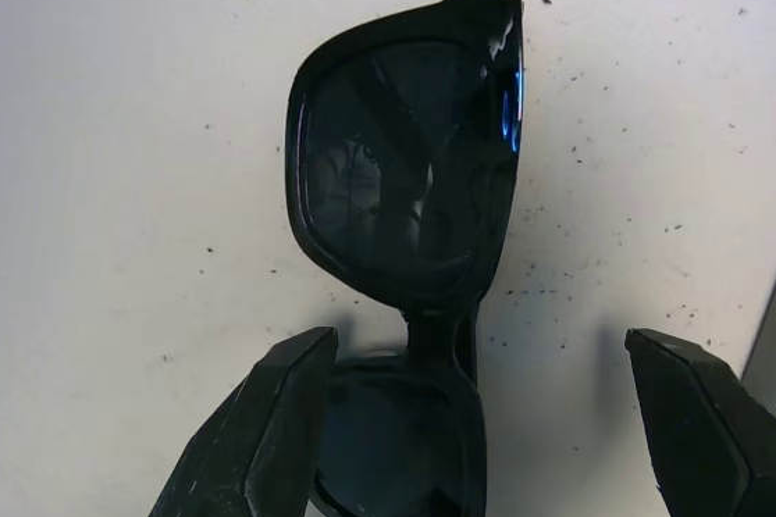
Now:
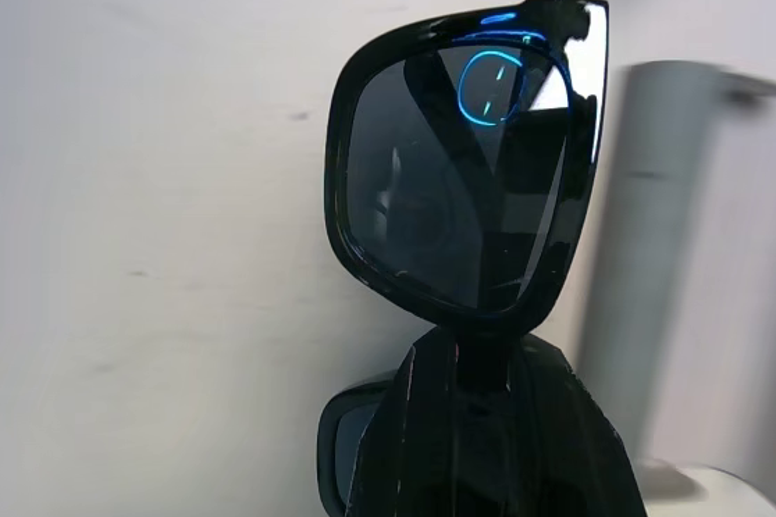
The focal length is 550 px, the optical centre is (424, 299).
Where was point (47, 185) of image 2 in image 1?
[134, 154]
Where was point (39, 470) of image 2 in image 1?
[113, 476]
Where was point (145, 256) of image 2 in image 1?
[241, 245]
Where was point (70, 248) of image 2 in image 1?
[156, 230]
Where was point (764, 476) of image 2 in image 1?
out of view
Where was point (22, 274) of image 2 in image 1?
[102, 258]
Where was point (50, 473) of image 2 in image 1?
[124, 480]
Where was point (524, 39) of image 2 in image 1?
moved
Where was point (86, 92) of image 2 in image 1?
[185, 39]
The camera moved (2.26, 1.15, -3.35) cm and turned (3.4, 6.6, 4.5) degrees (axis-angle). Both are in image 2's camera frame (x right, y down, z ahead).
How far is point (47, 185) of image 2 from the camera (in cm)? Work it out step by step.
Match in image 1: (134, 154)
Lens distortion: small
Corrected for the turn = (134, 154) rotated by (-3.4, -6.6, -4.5) degrees = (42, 206)
Parallax in y = 206 − 185 = 21 px
Pixels from centre = 206 − 299 = -93 px
Depth = (focal length × move down − pixels from centre × move ahead) / parallax = (550 × 1.15 − (-93) × (-3.35)) / 21 = (632.5 − 311.55) / 21 = 320.95 / 21 = 15.3 cm
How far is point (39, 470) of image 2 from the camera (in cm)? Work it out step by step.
Match in image 1: (113, 476)
Lens distortion: small
Corrected for the turn = (113, 476) rotated by (-3.4, -6.6, -4.5) degrees = (33, 557)
Parallax in y = 557 − 470 = 87 px
Pixels from centre = 557 − 299 = 258 px
Depth = (focal length × move down − pixels from centre × move ahead) / parallax = (550 × 1.15 − 258 × (-3.35)) / 87 = (632.5 − (-864.3)) / 87 = 1496.8 / 87 = 17.2 cm
